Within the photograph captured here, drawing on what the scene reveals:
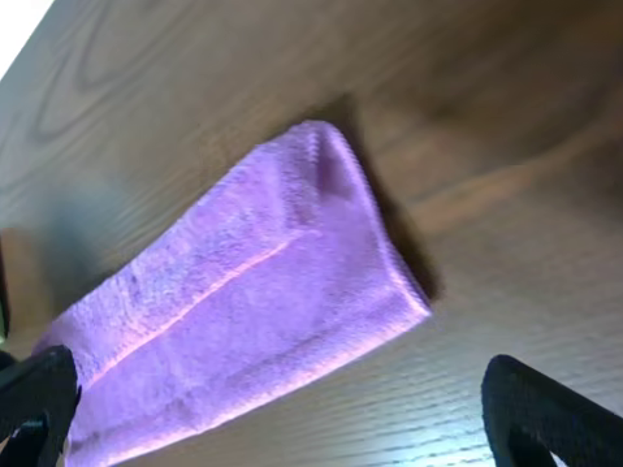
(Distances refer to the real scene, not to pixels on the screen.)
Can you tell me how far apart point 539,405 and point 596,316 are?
0.104 m

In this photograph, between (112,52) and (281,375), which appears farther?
(112,52)

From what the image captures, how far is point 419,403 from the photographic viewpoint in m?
0.194

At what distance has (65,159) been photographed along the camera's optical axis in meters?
0.357

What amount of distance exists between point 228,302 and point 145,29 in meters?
0.215

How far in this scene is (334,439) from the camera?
0.706 feet

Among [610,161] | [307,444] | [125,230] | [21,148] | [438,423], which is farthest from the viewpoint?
[21,148]

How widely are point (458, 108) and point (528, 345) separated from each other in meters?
0.101

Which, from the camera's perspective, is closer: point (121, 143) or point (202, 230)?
point (202, 230)

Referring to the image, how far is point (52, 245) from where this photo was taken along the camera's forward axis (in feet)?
1.202

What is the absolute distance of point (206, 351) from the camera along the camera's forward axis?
0.822 ft

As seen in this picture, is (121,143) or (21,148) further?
(21,148)

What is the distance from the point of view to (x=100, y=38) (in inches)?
13.11

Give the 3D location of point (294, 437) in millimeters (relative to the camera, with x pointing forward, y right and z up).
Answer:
(228, -9, -110)

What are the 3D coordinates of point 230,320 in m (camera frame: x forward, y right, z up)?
(0.241, -0.047, -0.050)

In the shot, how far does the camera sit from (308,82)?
22.6cm

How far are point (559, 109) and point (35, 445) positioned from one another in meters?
0.195

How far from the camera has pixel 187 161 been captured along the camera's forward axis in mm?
274

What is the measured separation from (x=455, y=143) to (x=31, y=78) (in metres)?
0.417

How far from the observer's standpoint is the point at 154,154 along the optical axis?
29.3cm

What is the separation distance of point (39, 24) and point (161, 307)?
33.6 centimetres

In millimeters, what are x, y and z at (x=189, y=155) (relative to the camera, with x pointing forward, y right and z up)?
(274, -81, 52)

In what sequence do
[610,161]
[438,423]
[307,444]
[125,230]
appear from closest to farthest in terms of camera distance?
[610,161], [438,423], [307,444], [125,230]
